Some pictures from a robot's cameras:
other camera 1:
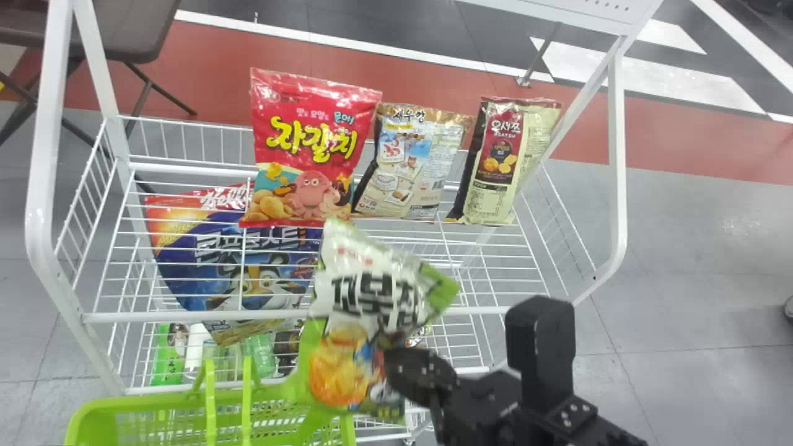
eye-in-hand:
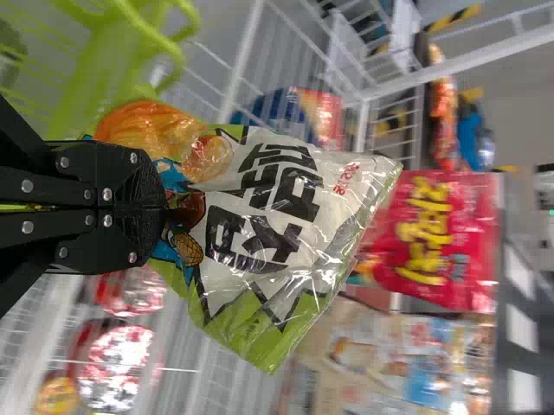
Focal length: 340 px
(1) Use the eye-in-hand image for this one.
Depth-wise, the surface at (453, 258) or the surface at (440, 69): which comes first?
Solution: surface at (453, 258)
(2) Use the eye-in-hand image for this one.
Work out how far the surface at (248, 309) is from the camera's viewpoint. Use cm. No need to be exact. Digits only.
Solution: 15
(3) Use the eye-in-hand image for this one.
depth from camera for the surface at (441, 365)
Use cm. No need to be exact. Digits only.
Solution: 31
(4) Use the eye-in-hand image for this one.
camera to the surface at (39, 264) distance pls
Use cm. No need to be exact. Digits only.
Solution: 11
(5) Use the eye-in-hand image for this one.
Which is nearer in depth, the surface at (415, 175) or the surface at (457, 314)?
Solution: surface at (457, 314)
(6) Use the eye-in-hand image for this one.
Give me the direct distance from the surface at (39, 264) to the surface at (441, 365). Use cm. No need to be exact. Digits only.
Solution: 33
